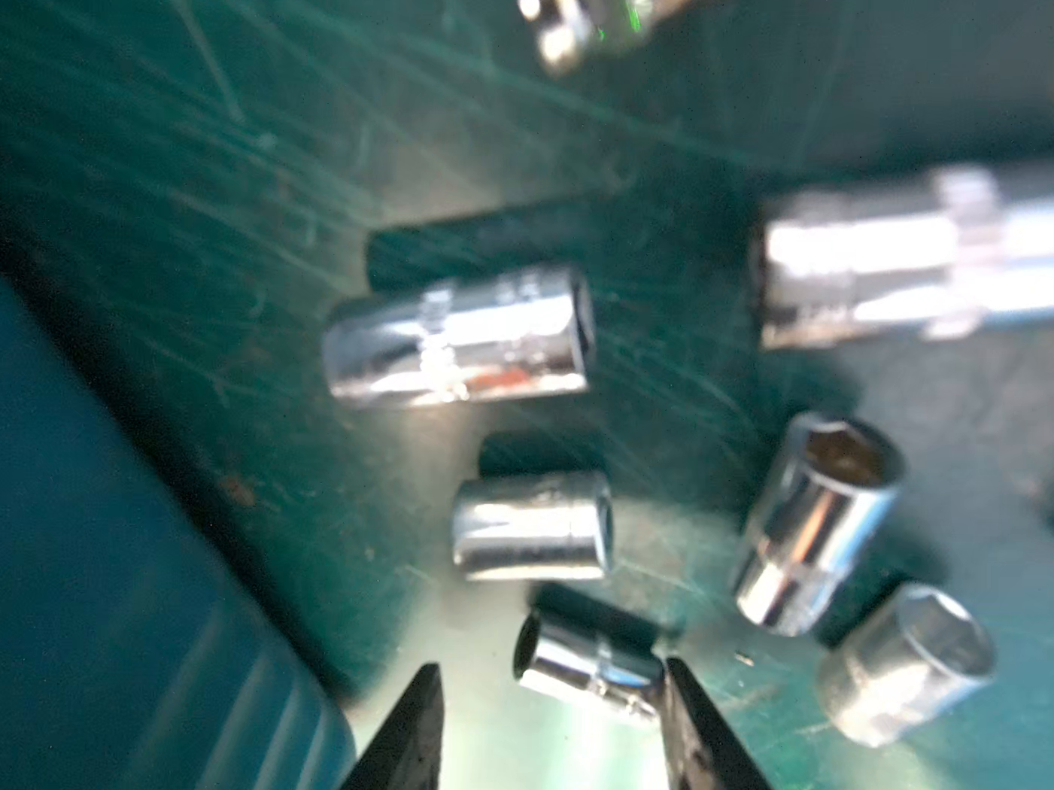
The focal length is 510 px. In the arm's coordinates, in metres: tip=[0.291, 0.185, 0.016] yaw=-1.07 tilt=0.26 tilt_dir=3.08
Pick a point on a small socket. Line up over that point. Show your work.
Small socket: at (588, 666)
Going straight down, the gripper lands at: (548, 658)
Gap right in the picture ≈ 0.008 m
Gap up in the picture ≈ 0.015 m
Picture right, in the arm's axes = (cos(yaw), sin(yaw)) = (cos(-1.07), sin(-1.07)) = (0.480, -0.877)
Picture up, in the arm's axes = (-sin(yaw), cos(yaw)) = (0.877, 0.480)
Move = gap right × picture right + gap up × picture up = 0.008 × (0.480, -0.877) + 0.015 × (0.877, 0.480) = (0.017, 0.000) m
New position = tip + move = (0.291, 0.185) + (0.017, 0.000) = (0.308, 0.185) m
Length of the move = √(0.017² + 0.000²) = 0.017 m
Lined up already (within 0.02 m)? 0.017 < 0.02, so yes
